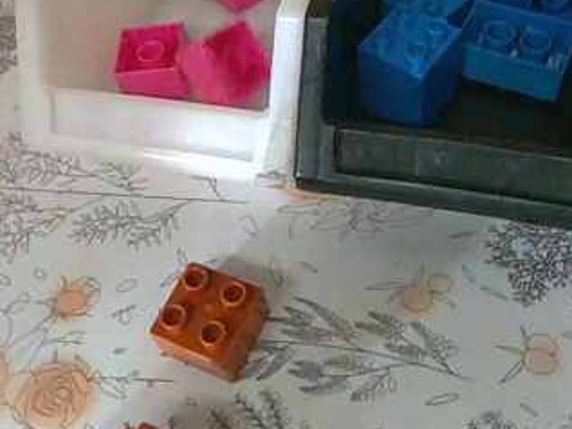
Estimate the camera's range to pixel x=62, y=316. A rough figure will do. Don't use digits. Two hundred eighty-six millimetres.
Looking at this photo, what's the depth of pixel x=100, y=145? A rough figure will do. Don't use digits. Two hundred ninety millimetres.
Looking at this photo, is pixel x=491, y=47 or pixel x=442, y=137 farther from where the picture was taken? Pixel x=491, y=47.
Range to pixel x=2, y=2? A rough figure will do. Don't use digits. Four hundred one millimetres.
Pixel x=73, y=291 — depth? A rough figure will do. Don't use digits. Two hundred ninety-one millimetres.
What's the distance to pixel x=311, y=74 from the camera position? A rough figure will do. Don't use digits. Two hundred fifty-four millimetres.
